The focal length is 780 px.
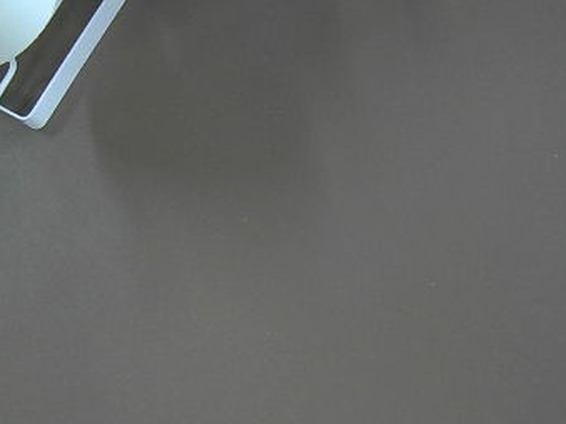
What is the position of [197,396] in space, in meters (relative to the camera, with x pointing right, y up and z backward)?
(-0.041, -0.089, -0.376)

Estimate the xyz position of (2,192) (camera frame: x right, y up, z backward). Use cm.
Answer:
(-15.0, 1.0, -43.1)

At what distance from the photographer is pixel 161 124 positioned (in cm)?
42.2

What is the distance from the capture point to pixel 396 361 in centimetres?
35.9

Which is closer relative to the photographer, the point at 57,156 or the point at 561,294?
the point at 561,294

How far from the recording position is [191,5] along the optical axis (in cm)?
43.7

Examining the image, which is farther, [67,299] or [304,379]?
[67,299]

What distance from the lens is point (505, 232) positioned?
365 mm

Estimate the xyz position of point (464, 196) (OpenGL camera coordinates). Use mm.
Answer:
(89, 8, -374)

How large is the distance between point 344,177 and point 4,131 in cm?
19.2

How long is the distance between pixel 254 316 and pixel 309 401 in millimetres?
50

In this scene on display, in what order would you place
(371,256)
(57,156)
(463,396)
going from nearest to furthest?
(463,396) → (371,256) → (57,156)

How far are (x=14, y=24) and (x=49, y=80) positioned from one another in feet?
0.301

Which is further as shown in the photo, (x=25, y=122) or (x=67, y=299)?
(x=25, y=122)

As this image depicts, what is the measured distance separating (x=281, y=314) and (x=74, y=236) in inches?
4.70

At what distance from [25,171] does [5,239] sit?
0.038 metres

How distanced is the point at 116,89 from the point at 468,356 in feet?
0.770

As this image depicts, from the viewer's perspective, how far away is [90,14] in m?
0.440

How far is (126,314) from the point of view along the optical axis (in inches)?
15.60

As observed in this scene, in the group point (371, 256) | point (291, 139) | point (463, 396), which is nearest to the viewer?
point (463, 396)

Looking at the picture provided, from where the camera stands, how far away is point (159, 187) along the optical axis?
41.1cm

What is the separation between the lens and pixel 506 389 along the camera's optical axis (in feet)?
1.131

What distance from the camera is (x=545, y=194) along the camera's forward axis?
36.5cm
